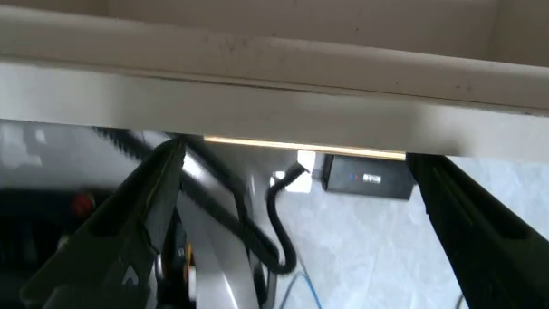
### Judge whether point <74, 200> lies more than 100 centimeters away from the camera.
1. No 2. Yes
1

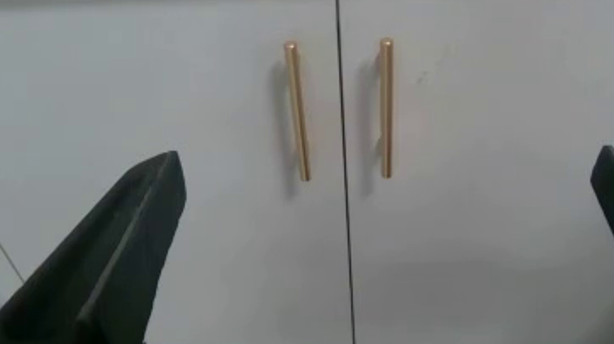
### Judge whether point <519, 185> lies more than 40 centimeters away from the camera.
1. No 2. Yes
2

